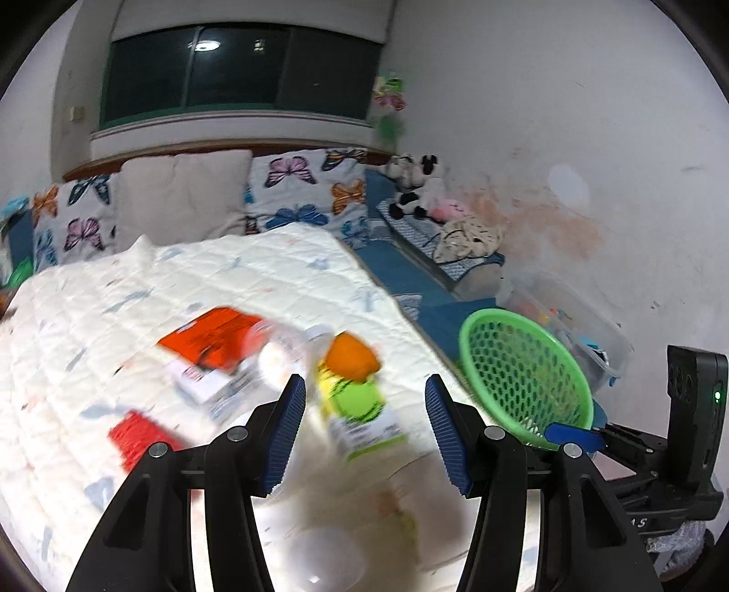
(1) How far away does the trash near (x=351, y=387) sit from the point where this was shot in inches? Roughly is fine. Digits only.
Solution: 9
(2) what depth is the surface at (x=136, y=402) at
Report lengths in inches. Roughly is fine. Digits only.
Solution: 8
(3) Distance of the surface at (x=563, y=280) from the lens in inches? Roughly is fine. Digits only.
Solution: 34
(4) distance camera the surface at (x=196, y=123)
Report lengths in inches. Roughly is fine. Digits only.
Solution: 49
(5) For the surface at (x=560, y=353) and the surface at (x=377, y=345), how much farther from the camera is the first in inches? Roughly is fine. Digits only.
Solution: 3
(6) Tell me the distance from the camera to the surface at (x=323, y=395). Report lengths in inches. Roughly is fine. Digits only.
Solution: 9
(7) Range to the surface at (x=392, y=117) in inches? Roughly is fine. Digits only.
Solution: 58
